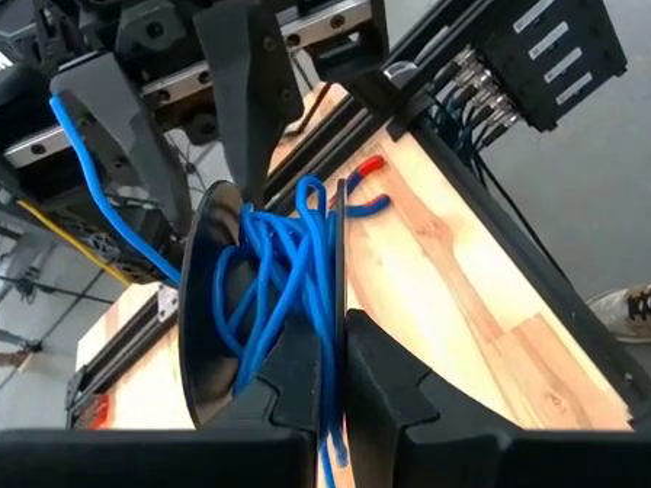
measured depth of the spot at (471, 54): 54.0 centimetres.
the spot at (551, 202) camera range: 118.4 centimetres.
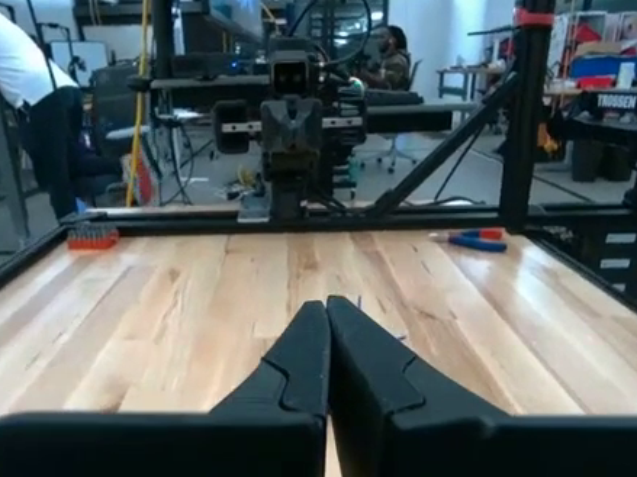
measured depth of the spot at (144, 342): 44.5 centimetres.
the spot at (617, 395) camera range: 39.3 centimetres.
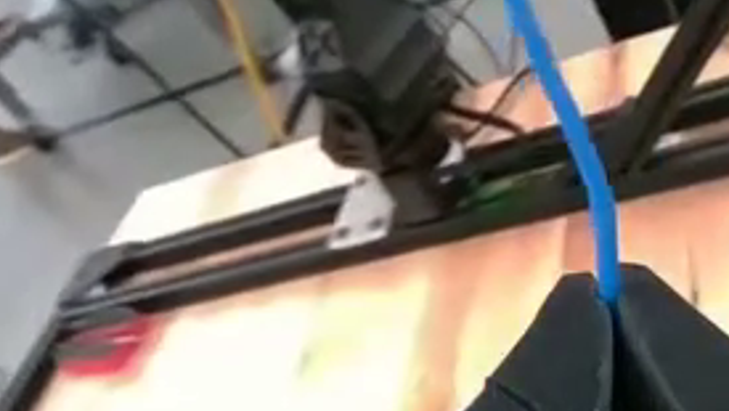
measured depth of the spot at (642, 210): 50.9 centimetres.
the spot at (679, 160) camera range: 50.0 centimetres.
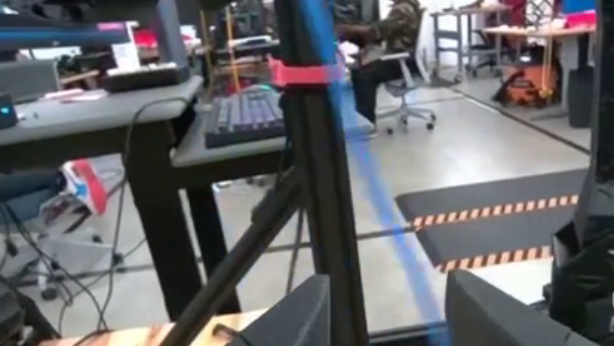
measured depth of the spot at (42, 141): 76.1 centimetres.
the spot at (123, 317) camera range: 193.4 centimetres.
